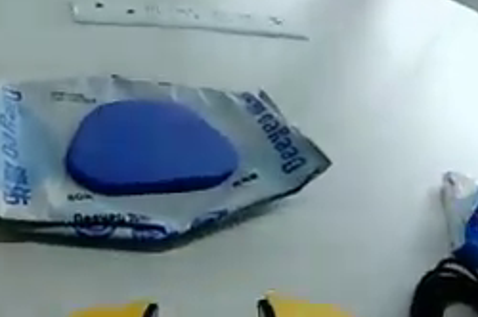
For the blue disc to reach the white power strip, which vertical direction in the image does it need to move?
Up.
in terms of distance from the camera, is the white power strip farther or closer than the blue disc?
Farther.
